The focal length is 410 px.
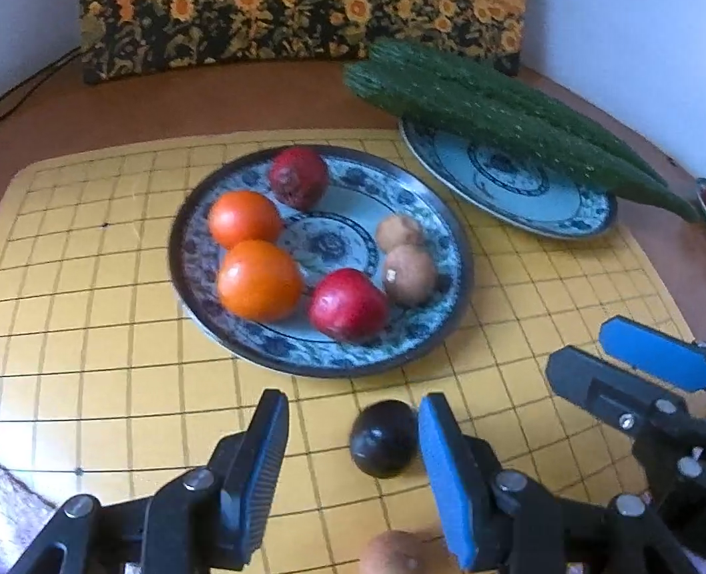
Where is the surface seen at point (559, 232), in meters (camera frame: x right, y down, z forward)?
(0.127, -0.034, 0.227)

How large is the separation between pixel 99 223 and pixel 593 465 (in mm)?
288

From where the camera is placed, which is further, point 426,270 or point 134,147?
point 134,147

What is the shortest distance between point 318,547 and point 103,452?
91mm

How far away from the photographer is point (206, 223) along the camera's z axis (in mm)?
198

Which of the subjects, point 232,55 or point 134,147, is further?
point 232,55

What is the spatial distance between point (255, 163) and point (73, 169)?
13.2 centimetres

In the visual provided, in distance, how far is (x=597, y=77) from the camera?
0.436 metres

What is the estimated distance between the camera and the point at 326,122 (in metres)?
0.292

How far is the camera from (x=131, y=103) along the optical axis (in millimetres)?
284

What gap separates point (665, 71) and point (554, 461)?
0.524m

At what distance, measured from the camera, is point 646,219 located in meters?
0.301

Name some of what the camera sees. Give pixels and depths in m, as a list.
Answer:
- blue-patterned plate (438,336): 0.170 m
- brown fruit (392,564): 0.106 m
- dark round fruit (385,437): 0.134 m

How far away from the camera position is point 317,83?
33.4cm

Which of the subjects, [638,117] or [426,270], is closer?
[426,270]

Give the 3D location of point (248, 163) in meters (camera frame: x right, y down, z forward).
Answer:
(-0.060, -0.071, 0.222)

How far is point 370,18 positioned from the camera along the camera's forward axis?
354 mm

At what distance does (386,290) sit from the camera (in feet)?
0.601
